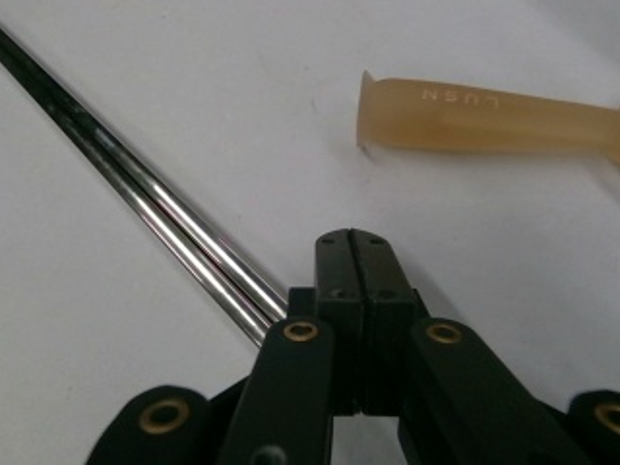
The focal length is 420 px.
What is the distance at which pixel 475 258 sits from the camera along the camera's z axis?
0.11 metres

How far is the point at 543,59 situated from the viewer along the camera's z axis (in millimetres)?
129

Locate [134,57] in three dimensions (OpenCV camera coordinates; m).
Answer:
(-0.063, -0.063, 0.151)

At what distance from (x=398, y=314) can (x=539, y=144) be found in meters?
0.07

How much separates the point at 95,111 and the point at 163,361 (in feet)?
0.30

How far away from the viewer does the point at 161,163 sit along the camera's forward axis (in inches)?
5.24

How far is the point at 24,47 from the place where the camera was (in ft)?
0.53

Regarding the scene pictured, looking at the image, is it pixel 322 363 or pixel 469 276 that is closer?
pixel 322 363

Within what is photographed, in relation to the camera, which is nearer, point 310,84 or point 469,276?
point 469,276

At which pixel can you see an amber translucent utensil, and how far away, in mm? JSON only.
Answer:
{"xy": [496, 121], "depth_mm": 111}

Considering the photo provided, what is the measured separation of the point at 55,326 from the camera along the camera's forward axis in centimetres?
11.8

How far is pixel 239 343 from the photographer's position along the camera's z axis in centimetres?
10.9

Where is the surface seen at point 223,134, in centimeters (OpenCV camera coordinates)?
(-2.7, -3.1, 13.4)

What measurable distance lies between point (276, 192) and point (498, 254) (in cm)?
6.3

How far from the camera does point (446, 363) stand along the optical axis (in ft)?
0.20

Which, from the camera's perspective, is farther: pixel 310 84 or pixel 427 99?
pixel 310 84

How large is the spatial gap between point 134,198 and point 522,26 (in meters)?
0.13

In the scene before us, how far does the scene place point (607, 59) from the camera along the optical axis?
126 mm
